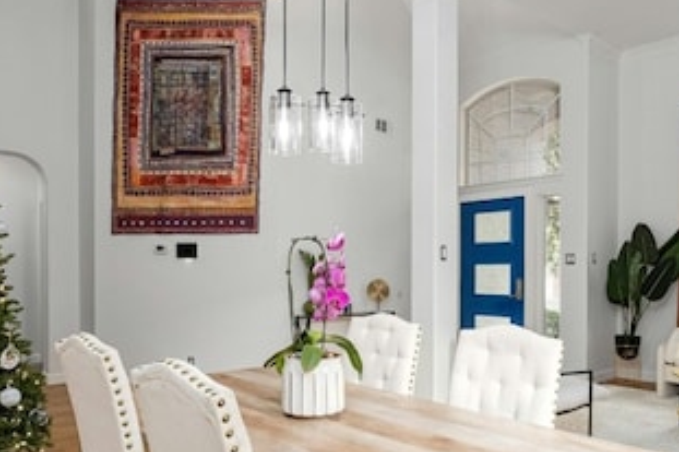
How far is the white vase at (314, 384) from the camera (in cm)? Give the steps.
Endpoints: (280, 386), (346, 386)
Real size ≈ 19.7 cm
Size in pixels = 346 - 280 = 66 px
Focal length ≈ 620 px
Distance from the camera = focal length * real size / size in pixels = 620 * 19.7 / 66 = 185.1 cm
